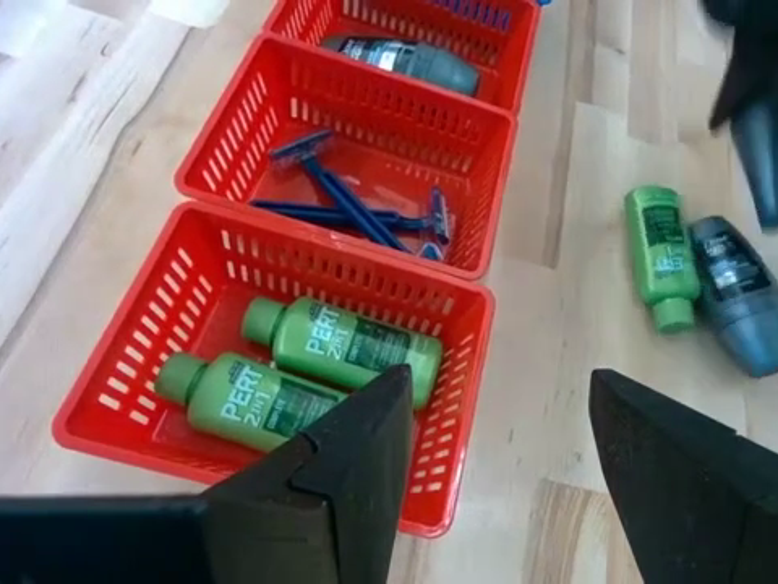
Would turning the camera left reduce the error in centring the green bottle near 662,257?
No
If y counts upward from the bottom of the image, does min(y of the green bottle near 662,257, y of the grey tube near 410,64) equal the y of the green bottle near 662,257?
Yes
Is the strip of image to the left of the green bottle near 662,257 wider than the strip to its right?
Yes
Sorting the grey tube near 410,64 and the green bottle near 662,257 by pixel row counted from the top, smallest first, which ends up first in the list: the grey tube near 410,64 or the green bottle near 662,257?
The grey tube
